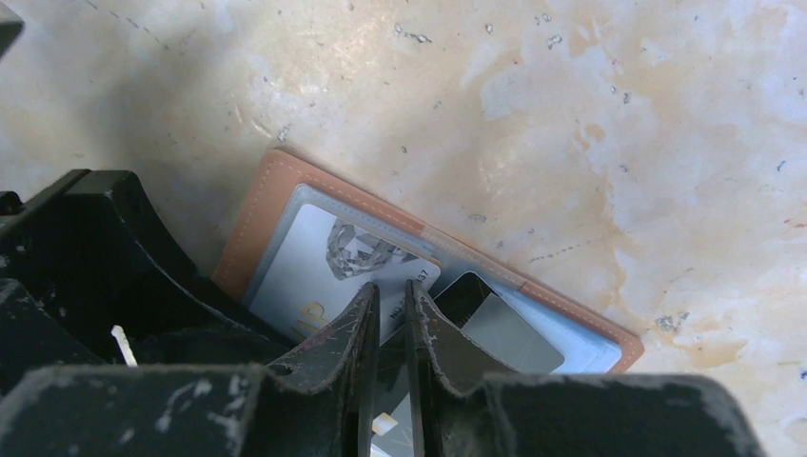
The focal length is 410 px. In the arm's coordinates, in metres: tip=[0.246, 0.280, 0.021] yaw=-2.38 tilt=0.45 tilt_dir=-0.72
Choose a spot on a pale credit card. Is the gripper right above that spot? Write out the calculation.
Pale credit card: pixel (331, 257)
Spot straight below the gripper: (392, 288)
Error right in the image ≈ -0.022 m
Error up in the image ≈ 0.012 m
Image right, in the arm's axes = (cos(yaw), sin(yaw)) = (cos(-2.38), sin(-2.38)) = (-0.724, -0.690)
Image up, in the arm's axes = (-sin(yaw), cos(yaw)) = (0.690, -0.724)
Move = error right × image right + error up × image up = -0.022 × (-0.724, -0.690) + 0.012 × (0.690, -0.724) = (0.024, 0.006) m
Target = tip + move = (0.246, 0.280) + (0.024, 0.006) = (0.270, 0.286) m
Distance to move = √(0.024² + 0.006²) = 0.025 m
Lined up (within 0.02 m)? 0.025 ≥ 0.02, so no
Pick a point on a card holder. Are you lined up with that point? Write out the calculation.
Card holder: pixel (284, 171)
Spot straight below the gripper: (392, 288)
Error right in the image ≈ -0.037 m
Error up in the image ≈ 0.041 m
Image right, in the arm's axes = (cos(yaw), sin(yaw)) = (cos(-2.38), sin(-2.38)) = (-0.724, -0.690)
Image up, in the arm's axes = (-sin(yaw), cos(yaw)) = (0.690, -0.724)
Move = error right × image right + error up × image up = -0.037 × (-0.724, -0.690) + 0.041 × (0.690, -0.724) = (0.055, -0.004) m
Target = tip + move = (0.246, 0.280) + (0.055, -0.004) = (0.301, 0.276) m
Distance to move = √(0.055² + (-0.004)²) = 0.055 m
Lined up (within 0.02 m)? 0.055 ≥ 0.02, so no
